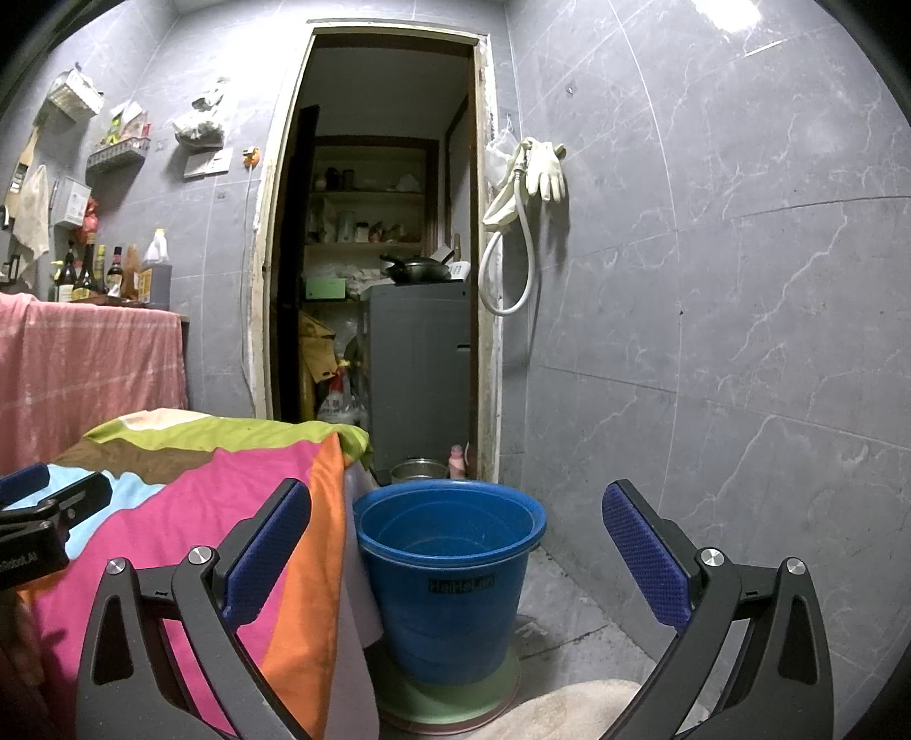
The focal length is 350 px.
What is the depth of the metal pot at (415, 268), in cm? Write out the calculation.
Real span: about 29.3 cm
Edge pixels: (386, 269), (448, 269)
Apparent span = 448 - 386 = 62 px
Depth = focal length * real span / apparent span = 350 * 29.3 / 62 = 165.4 cm
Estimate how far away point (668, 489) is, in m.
0.533
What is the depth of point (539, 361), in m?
1.027
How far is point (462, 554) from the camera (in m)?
0.561
